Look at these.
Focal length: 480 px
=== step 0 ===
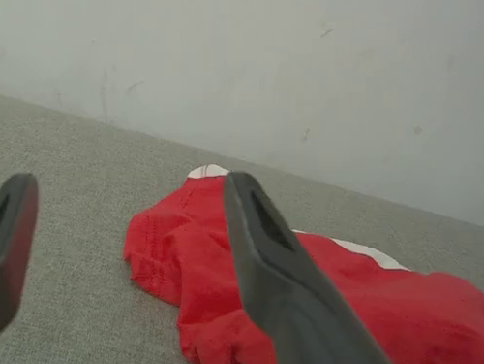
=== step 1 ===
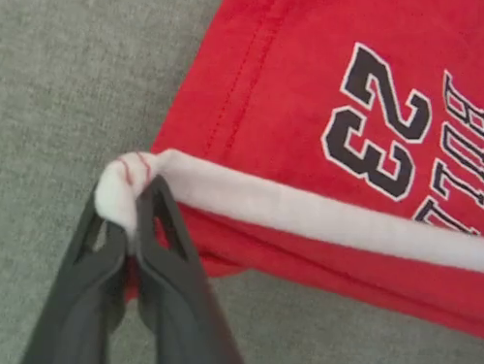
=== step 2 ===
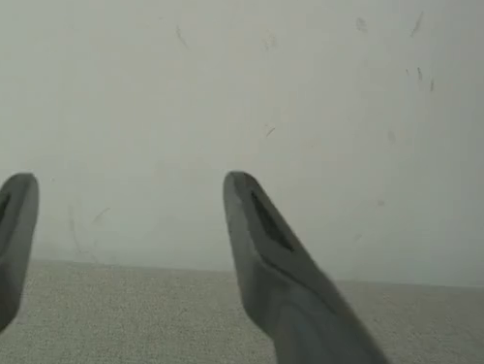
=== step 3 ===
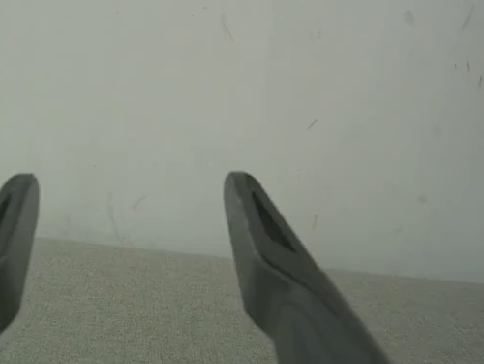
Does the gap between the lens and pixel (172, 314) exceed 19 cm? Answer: yep
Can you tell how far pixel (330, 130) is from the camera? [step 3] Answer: 60 cm
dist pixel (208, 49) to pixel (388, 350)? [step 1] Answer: 11 cm
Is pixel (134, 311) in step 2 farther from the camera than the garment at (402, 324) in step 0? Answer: yep
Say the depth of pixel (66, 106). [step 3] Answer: 56 cm
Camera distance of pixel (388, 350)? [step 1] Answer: 17 cm
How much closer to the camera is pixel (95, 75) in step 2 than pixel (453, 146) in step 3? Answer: 10 cm
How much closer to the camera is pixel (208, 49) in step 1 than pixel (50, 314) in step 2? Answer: 25 cm
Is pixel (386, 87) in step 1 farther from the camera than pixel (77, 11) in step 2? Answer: nope
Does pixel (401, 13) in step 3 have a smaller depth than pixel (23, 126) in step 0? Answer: nope
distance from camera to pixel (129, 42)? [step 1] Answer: 13 cm
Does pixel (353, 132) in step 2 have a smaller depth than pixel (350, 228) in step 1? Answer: nope
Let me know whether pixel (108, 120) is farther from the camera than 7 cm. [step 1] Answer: yep
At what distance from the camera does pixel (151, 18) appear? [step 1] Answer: 13 cm
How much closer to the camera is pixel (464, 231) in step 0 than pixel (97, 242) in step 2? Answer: 12 cm
